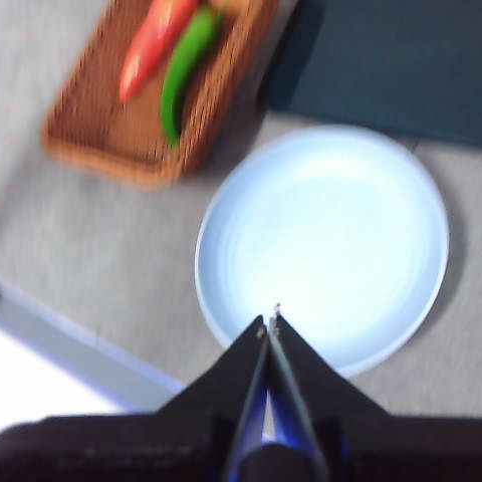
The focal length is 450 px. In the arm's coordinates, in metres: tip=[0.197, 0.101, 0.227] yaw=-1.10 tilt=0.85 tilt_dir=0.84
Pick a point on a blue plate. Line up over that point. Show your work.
Blue plate: pixel (321, 242)
Going straight down, the gripper lands at: (386, 402)
Gap right in the picture ≈ -0.039 m
Gap up in the picture ≈ 0.121 m
Picture right, in the arm's axes = (cos(yaw), sin(yaw)) = (cos(-1.10), sin(-1.10)) = (0.454, -0.891)
Picture up, in the arm's axes = (-sin(yaw), cos(yaw)) = (0.891, 0.454)
Move = gap right * picture right + gap up * picture up = -0.039 * (0.454, -0.891) + 0.121 * (0.891, 0.454) = (0.090, 0.090) m
Goal = tip + move = (0.197, 0.101) + (0.090, 0.090) = (0.287, 0.191) m
Length of the move = sqrt(0.090^2 + 0.090^2) = 0.127 m
Already lined up (within 0.02 m)? 0.127 >= 0.02, so no
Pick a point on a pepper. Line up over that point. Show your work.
Pepper: pixel (183, 68)
Going straight down, the gripper lands at: (386, 402)
Gap right in the picture ≈ -0.166 m
Gap up in the picture ≈ 0.313 m
Picture right, in the arm's axes = (cos(yaw), sin(yaw)) = (cos(-1.10), sin(-1.10)) = (0.454, -0.891)
Picture up, in the arm's axes = (-sin(yaw), cos(yaw)) = (0.891, 0.454)
Move = gap right * picture right + gap up * picture up = -0.166 * (0.454, -0.891) + 0.313 * (0.891, 0.454) = (0.204, 0.290) m
Goal = tip + move = (0.197, 0.101) + (0.204, 0.290) = (0.401, 0.391) m
Length of the move = sqrt(0.204^2 + 0.290^2) = 0.355 m
Already lined up (within 0.02 m)? 0.355 >= 0.02, so no
